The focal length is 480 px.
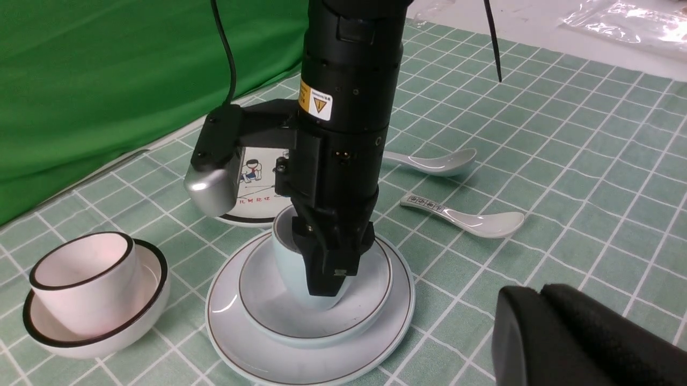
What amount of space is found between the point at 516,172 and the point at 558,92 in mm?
209

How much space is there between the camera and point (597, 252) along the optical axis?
1.525 ft

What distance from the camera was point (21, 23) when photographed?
0.51 meters

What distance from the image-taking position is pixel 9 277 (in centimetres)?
48.4

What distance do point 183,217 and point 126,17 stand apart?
10.25 inches

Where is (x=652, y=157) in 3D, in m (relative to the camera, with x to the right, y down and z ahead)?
(0.360, -0.049, 0.570)

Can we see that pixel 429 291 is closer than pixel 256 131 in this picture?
No

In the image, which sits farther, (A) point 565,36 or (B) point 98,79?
(A) point 565,36

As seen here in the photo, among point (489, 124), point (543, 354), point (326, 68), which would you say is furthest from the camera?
point (489, 124)

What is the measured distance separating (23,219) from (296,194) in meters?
0.40

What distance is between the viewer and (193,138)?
66.0cm

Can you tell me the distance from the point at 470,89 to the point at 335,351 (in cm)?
47.7

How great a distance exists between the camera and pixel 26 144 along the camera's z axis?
0.55 metres

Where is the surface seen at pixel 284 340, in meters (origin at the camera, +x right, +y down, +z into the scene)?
(-0.044, 0.103, 0.354)

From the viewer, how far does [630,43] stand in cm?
79.4

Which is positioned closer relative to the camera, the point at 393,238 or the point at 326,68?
the point at 326,68

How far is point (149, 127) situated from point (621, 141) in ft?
1.98

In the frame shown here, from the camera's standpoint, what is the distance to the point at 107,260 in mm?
407

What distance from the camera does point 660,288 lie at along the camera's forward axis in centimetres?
42.9

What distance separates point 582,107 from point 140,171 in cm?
58.8

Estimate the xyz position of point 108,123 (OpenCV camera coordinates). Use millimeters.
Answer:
(-296, -95, 610)

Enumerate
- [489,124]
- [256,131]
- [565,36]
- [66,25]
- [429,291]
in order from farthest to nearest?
[565,36]
[489,124]
[66,25]
[429,291]
[256,131]

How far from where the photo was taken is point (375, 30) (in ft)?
0.82
